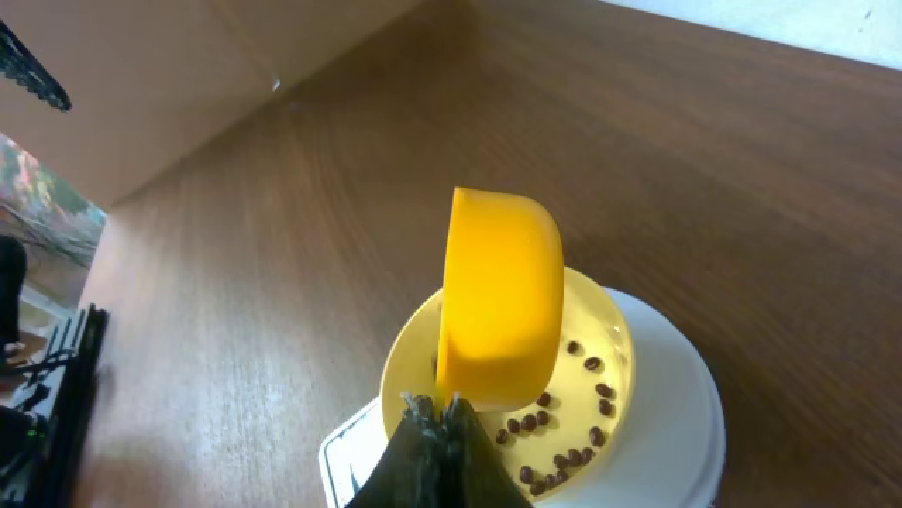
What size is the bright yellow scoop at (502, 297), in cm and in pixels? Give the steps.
Physical size ≈ 5.6 cm
Edges: (494, 409), (510, 196)
Apparent size = √((510 - 494)² + (409 - 196)²) = 214 px
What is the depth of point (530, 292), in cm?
11.0
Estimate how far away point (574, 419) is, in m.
0.219
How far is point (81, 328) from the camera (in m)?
0.543
